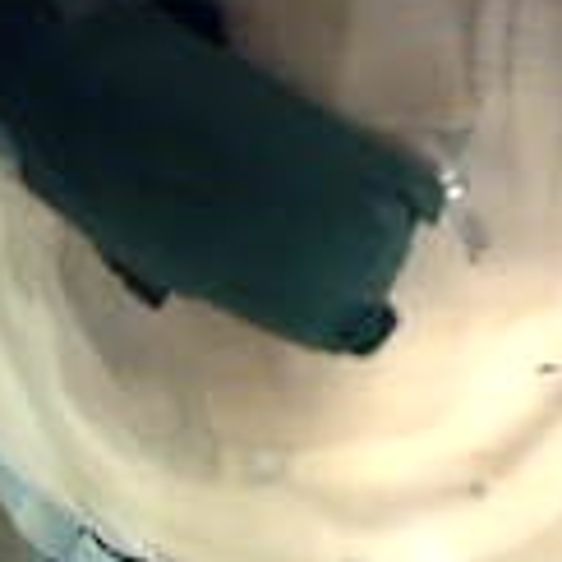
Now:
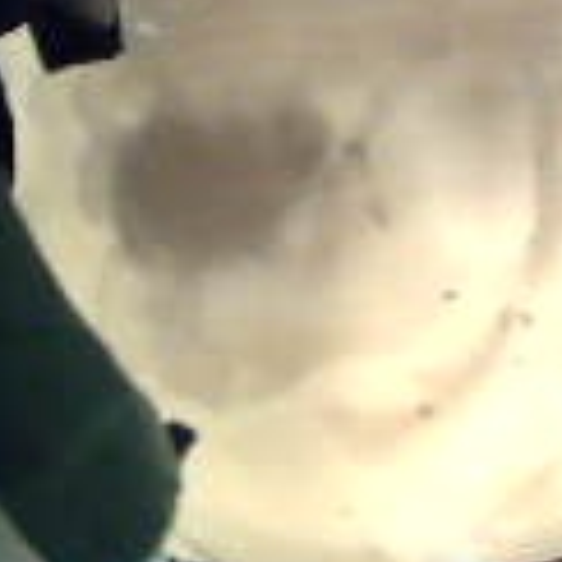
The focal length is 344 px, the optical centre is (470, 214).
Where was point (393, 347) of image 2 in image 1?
[438, 423]
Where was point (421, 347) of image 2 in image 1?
[478, 424]
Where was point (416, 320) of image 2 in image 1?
[481, 391]
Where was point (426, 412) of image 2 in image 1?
[465, 491]
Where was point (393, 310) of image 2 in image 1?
[448, 378]
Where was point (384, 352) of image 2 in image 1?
[423, 428]
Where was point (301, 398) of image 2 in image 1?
[293, 467]
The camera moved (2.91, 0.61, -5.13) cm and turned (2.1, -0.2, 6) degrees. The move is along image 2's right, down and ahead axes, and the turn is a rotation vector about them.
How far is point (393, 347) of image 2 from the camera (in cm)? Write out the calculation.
Match in image 1: (438, 423)
Lens distortion: too large to triangulate
Depth: about 13.4 cm
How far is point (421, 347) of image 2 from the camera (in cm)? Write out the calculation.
Match in image 1: (478, 424)
Lens distortion: too large to triangulate
Depth: about 13.6 cm
